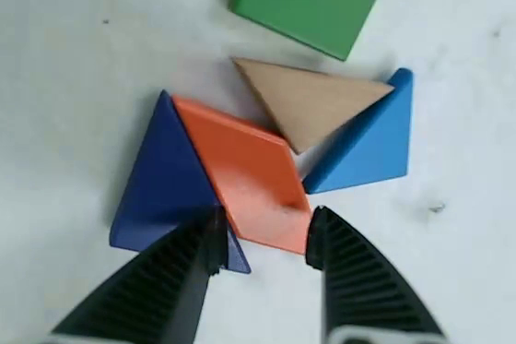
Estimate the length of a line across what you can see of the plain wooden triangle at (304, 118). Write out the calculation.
Actual span ≈ 2.4 cm
Edges: (299, 153), (313, 72)
Span in pixels = √((313 - 299)² + (153 - 72)²) = 82 px
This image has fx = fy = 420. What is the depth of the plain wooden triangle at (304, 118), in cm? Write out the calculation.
Depth = focal length × actual span / span in pixels = 420 × 2.4 / 82 = 12.3 cm
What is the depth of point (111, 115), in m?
0.122
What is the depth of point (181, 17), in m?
0.117
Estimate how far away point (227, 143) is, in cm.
11.9
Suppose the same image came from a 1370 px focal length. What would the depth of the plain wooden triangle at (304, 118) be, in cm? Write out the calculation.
Depth = focal length × actual span / span in pixels = 1370 × 2.4 / 82 = 40.1 cm
